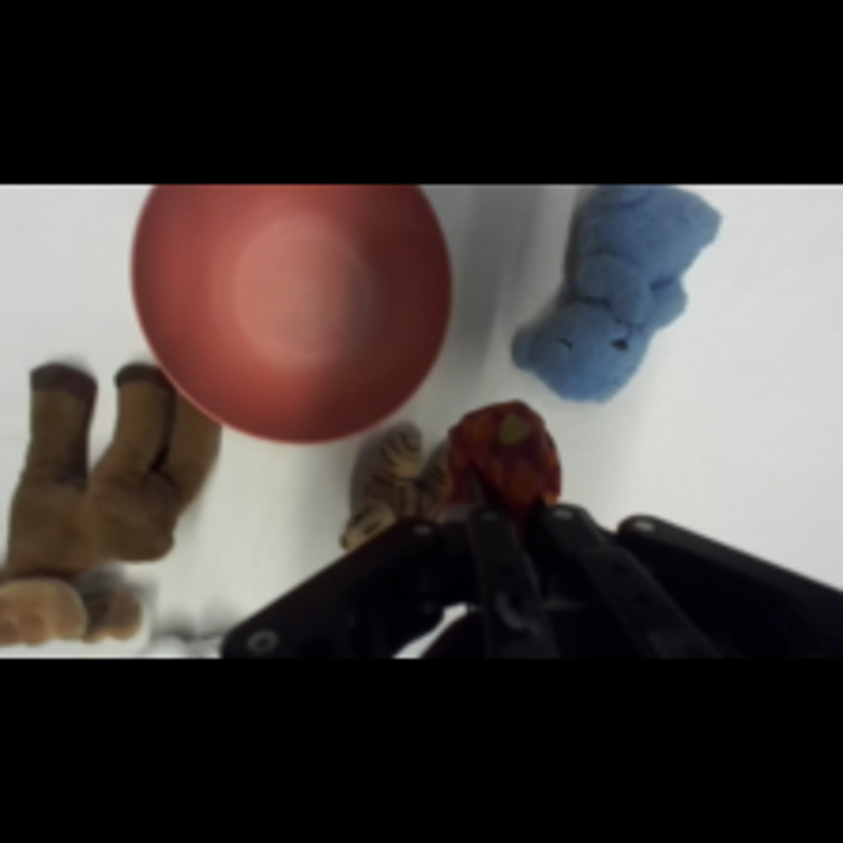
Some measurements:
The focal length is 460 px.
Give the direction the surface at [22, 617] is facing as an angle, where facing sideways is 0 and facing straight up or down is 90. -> 82°.
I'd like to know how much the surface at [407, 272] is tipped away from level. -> 55°.
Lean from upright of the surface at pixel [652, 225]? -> 83°.
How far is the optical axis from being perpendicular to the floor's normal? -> 77°.
